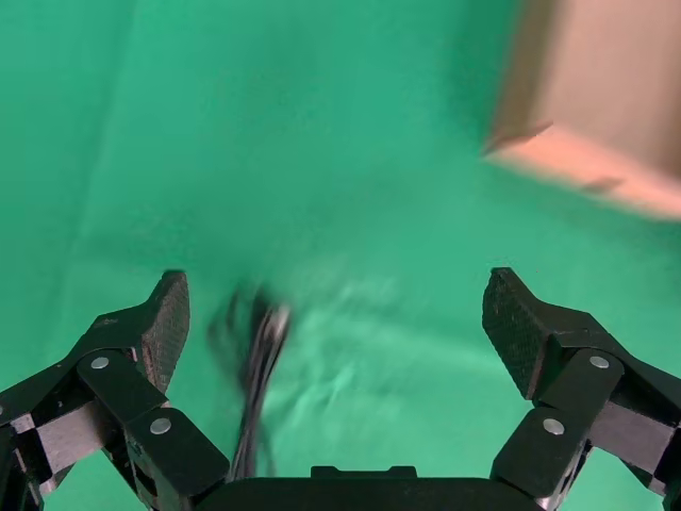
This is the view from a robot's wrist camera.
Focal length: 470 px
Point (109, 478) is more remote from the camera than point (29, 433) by 17.1cm.
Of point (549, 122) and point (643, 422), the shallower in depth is point (643, 422).
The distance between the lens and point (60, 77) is 23.9cm.
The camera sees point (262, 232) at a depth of 27.9cm.
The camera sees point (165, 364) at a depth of 11.9cm.
